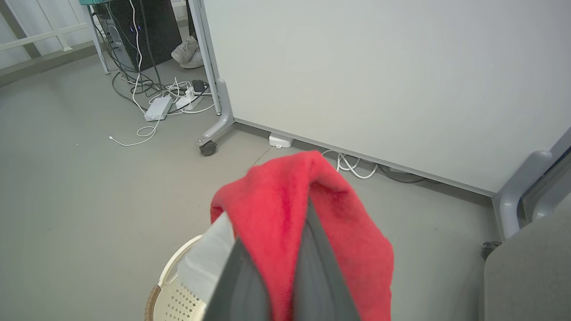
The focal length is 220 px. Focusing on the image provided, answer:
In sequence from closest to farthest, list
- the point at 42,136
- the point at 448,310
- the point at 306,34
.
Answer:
1. the point at 448,310
2. the point at 306,34
3. the point at 42,136

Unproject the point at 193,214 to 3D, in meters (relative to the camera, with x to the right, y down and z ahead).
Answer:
(-0.272, 0.170, 0.661)

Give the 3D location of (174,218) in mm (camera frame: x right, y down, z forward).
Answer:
(-329, 181, 655)

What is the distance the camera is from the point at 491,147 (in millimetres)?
510

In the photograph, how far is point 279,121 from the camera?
0.81m

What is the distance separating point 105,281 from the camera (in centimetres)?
52.7

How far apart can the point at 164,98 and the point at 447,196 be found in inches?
54.47

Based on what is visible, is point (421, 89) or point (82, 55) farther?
point (82, 55)

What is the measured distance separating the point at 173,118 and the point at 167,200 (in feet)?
1.77

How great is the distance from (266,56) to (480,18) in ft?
1.69

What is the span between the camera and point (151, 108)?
1138 millimetres

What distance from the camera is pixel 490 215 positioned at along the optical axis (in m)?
0.61

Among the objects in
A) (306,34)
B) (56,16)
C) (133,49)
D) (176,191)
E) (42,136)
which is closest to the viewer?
(306,34)

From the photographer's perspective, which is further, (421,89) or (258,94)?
(258,94)

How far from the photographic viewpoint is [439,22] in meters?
0.42

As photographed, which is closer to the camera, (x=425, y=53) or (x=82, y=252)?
(x=425, y=53)

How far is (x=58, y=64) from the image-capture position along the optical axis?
6.158ft

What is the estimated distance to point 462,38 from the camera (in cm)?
42.1

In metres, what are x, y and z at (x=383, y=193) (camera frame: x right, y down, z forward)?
(0.320, 0.109, 0.689)

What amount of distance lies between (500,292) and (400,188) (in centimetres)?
39.3

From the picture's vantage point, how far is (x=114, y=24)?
131.6 cm

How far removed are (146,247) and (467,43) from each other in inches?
35.74

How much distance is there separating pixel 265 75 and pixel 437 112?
19.88 inches
